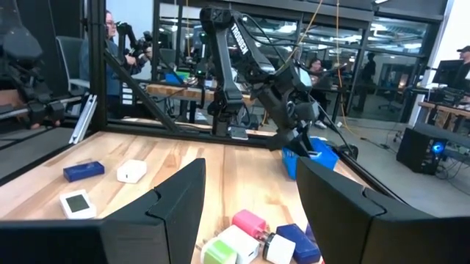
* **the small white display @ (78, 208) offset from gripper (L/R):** 241 mm left.
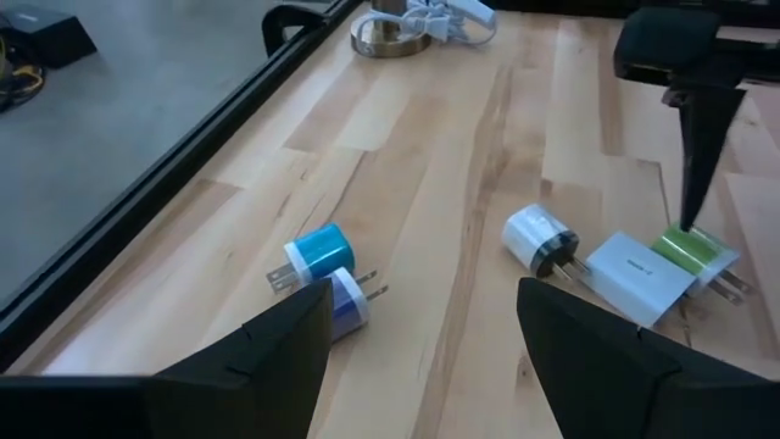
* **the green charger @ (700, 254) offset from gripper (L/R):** 160 mm right.
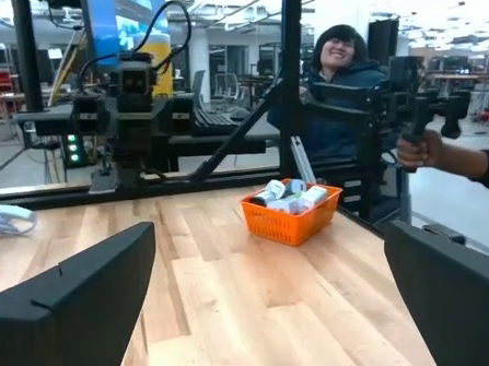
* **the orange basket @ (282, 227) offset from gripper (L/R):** 51 mm right.
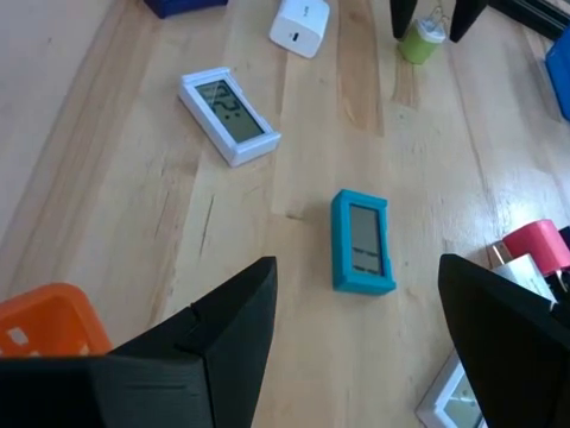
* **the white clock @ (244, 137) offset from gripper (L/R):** 64 mm left.
